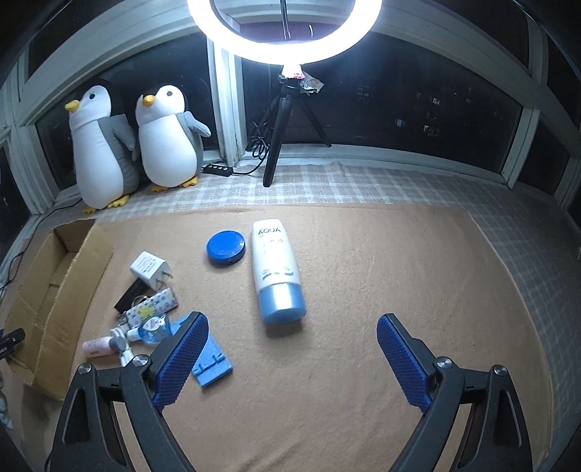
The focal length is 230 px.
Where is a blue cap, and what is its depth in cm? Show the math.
Location: (282, 304)
Edge pixels: (259, 308), (303, 298)
Span in pixels = sqrt((303 - 259)^2 + (308 - 298)^2) = 45 px
Real span ≈ 4.3 cm
Distance from the camera = focal length * real span / span in pixels = 230 * 4.3 / 45 = 22.0 cm
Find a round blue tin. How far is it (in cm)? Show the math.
Location: (225, 247)
Edge pixels: (206, 253), (245, 243)
Span in pixels = sqrt((245 - 206)^2 + (253 - 243)^2) = 40 px
Real span ≈ 4.9 cm
Distance from the camera = focal length * real span / span in pixels = 230 * 4.9 / 40 = 28.2 cm
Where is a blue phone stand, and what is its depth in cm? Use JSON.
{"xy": [211, 363], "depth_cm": 18.0}
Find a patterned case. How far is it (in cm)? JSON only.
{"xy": [153, 309], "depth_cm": 20.6}
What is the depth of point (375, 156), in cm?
46.0
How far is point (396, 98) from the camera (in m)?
0.38
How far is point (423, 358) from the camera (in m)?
0.07
